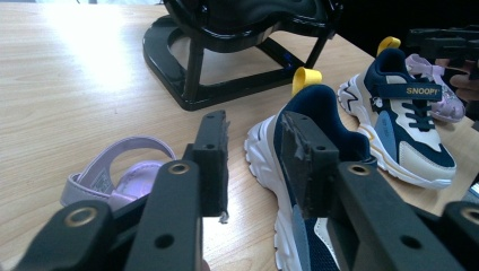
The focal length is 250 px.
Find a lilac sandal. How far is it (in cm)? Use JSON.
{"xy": [138, 175], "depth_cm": 20.9}
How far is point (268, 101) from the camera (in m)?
0.371
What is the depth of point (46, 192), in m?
0.202
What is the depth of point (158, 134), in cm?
27.3
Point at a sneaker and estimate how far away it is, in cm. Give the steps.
Location: (383, 96)
Opposite edges: (371, 64), (446, 185)
Size in pixels = sqrt((446 - 371)^2 + (185 - 64)^2) = 142 px
Actual size ≈ 19.0 cm
Distance from the camera = focal length * actual size / size in pixels = 250 * 19.0 / 142 = 33.5 cm
